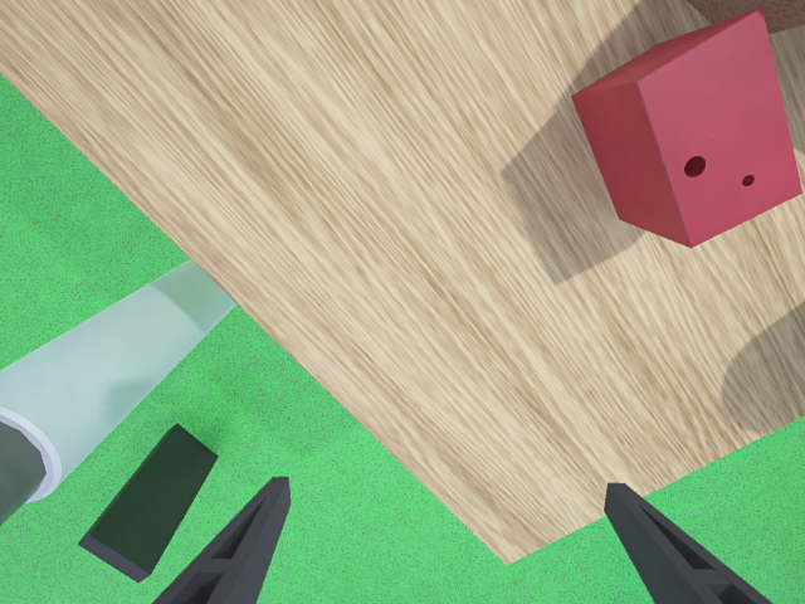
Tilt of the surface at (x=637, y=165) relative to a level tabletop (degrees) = 90 deg
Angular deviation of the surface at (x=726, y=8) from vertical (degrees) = 0 deg
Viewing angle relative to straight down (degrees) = 22 deg
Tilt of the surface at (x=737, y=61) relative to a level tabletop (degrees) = 0 deg
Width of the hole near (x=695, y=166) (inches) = 0.3 in
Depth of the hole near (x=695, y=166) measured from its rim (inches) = 0.4 in
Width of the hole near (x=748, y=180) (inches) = 0.2 in
